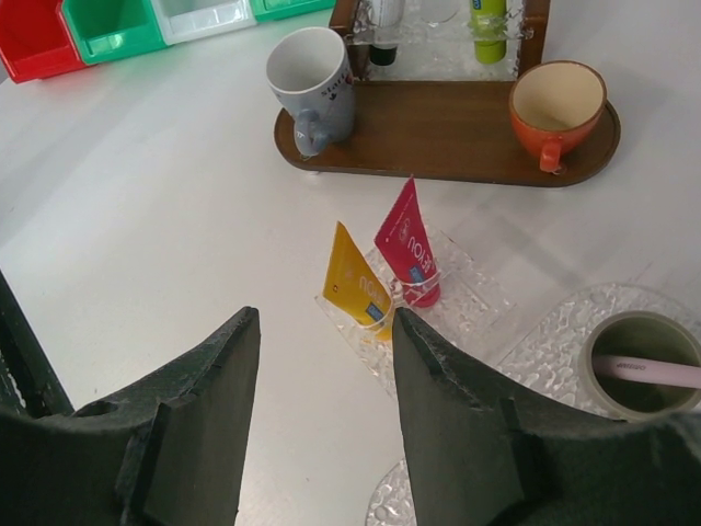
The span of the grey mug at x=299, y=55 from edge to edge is 61 millimeters.
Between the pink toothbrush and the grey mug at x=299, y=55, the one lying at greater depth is the grey mug.
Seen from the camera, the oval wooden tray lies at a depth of 427 millimeters.
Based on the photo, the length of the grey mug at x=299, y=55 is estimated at 98 millimeters.
